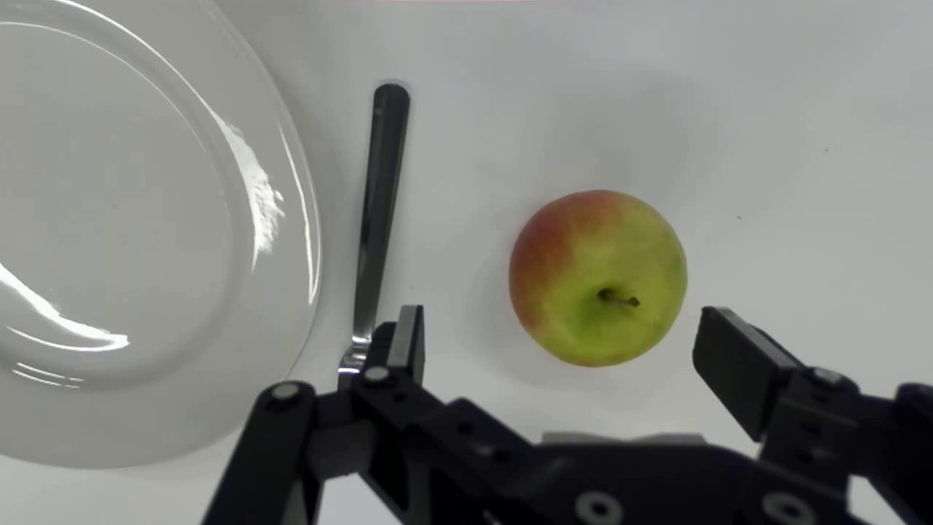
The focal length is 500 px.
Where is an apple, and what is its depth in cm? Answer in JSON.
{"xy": [587, 255], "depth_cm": 17.4}
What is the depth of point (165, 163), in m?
0.22
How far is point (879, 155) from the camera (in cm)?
22.4
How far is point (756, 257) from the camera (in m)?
0.24
